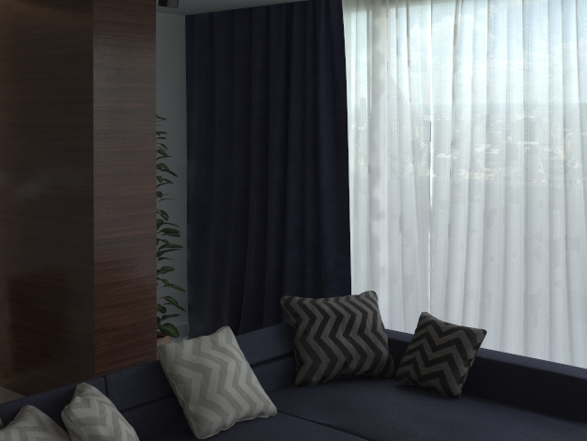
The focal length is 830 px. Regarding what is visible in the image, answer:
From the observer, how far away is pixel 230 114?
626 cm

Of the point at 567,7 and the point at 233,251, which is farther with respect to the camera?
the point at 233,251

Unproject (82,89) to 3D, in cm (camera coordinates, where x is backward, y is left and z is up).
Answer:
(-471, 121, 75)

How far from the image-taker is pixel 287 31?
5823 mm

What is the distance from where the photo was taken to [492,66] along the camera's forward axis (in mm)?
4824

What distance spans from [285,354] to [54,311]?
57.8 inches

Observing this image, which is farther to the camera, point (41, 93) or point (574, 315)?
point (41, 93)

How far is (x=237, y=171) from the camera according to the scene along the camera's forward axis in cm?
620

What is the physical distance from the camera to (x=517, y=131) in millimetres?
4839

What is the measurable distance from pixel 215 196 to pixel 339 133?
4.17 ft

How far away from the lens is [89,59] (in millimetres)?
4640

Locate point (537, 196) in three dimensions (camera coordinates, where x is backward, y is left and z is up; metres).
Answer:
(-4.78, -1.40, 0.14)

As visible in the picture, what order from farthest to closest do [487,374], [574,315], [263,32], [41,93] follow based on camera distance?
[263,32] > [41,93] > [574,315] > [487,374]

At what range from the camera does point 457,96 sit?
4.98 m

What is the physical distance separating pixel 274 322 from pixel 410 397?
1.98 meters

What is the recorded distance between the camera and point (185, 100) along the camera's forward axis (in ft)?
21.4

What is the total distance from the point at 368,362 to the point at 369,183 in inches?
53.3

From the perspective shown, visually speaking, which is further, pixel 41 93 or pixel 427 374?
pixel 41 93

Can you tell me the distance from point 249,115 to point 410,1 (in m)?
1.57

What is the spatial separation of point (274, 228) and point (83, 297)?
1.62 metres

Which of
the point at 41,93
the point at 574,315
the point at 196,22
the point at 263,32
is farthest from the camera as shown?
the point at 196,22

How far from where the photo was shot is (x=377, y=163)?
5.47m

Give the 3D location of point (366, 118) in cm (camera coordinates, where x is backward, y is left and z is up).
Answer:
(-555, -49, 69)
